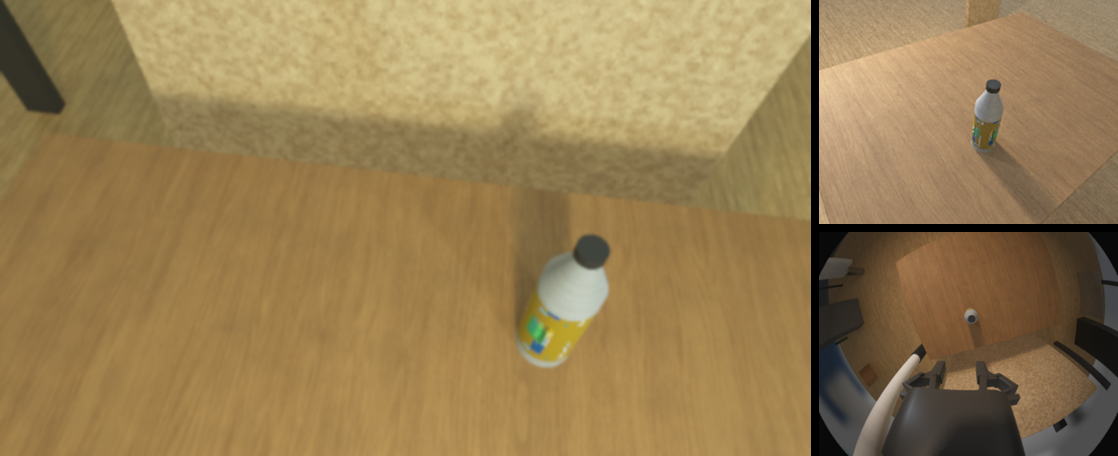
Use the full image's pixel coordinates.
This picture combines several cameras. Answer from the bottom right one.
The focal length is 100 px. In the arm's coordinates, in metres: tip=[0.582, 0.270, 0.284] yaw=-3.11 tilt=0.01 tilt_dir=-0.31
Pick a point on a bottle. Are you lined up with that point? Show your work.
Bottle: pixel (971, 317)
Where the gripper would land: (966, 319)
Error right in the image ~ 0.018 m
Error up in the image ~ 0.015 m
Image right, in the arm's axes = (cos(yaw), sin(yaw)) = (cos(-3.11), sin(-3.11)) = (-1.000, -0.032)
Image up, in the arm's axes = (-sin(yaw), cos(yaw)) = (0.032, -1.000)
Move = error right * image right + error up * image up = 0.018 * (-1.000, -0.032) + 0.015 * (0.032, -1.000) = (-0.018, -0.016) m
Target = tip + move = (0.582, 0.270) + (-0.018, -0.016) = (0.564, 0.254) m
Length of the move = sqrt((-0.018)**2 + (-0.016)**2) = 0.024 m
Lined up (within 0.02 m)? 0.024 >= 0.02, so no
